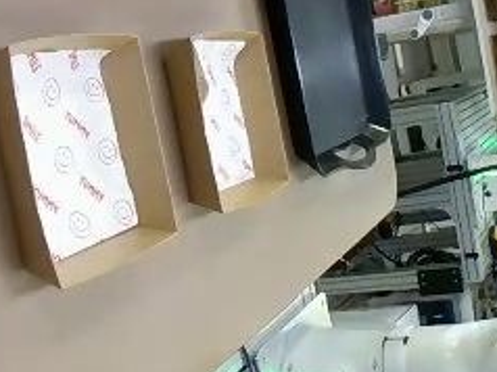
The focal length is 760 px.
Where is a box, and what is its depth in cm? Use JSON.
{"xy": [122, 65], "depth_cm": 50.9}
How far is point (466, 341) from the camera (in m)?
0.95
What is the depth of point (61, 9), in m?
0.48
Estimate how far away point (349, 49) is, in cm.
97.5
